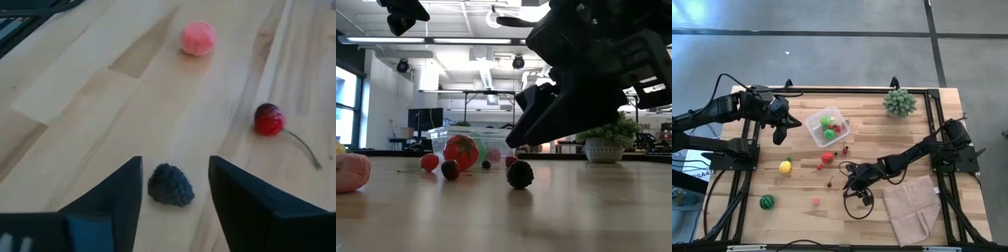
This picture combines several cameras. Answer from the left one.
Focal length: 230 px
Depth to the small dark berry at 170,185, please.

Approx. 12.5 cm.

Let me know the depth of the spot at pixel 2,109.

Approx. 17.3 cm.

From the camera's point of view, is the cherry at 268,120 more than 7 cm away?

Yep.

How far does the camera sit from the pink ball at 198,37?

Approx. 18.7 cm.

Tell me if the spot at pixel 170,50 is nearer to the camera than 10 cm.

Nope.

